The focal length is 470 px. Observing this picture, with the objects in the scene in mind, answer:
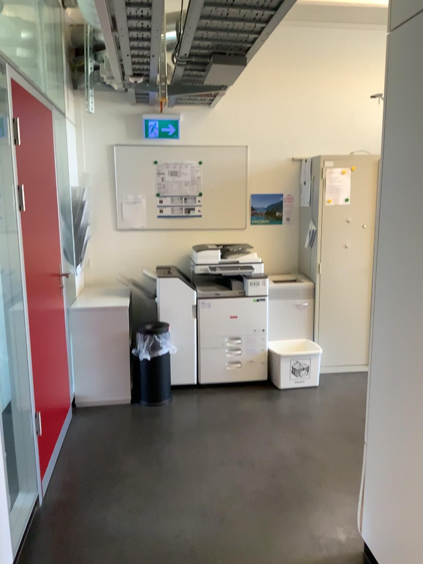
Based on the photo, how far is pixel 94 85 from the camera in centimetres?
392

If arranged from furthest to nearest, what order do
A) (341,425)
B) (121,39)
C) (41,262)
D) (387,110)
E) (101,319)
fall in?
(101,319)
(341,425)
(41,262)
(121,39)
(387,110)

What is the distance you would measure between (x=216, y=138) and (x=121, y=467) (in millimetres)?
2858

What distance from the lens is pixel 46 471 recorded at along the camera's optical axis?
252cm

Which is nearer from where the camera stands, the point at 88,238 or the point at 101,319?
the point at 101,319

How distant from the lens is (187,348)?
12.5 ft

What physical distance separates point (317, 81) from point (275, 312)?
2.14 m

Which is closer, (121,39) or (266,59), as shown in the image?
(121,39)

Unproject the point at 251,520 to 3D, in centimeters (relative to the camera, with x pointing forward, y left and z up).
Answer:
(230, -20, -120)

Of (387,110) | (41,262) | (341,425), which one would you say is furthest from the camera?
(341,425)

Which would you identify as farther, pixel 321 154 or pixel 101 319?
pixel 321 154

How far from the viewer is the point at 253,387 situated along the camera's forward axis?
3.91 metres

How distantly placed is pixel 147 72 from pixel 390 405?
89.1 inches

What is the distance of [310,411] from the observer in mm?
3439

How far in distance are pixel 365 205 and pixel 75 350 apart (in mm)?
2692

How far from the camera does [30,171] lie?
2.38m

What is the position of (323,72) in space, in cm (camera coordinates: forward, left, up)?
(426, -103, 185)

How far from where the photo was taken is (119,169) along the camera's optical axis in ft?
13.6

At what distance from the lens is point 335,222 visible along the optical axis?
13.0 ft

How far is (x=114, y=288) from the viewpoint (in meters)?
4.04

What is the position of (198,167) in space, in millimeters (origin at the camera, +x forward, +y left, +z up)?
(4246, 112, 983)

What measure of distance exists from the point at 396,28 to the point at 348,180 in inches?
93.9

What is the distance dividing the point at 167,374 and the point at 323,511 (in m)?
1.61
